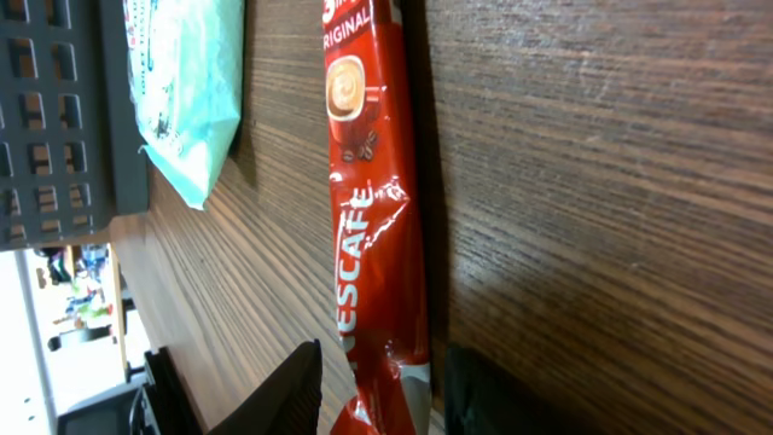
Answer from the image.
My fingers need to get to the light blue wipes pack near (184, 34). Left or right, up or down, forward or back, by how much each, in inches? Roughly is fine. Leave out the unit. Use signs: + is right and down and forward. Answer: -3, -3, +4
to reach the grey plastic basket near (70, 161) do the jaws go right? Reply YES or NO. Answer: NO
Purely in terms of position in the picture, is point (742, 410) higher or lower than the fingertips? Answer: lower
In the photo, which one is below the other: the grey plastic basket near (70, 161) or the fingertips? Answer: the fingertips
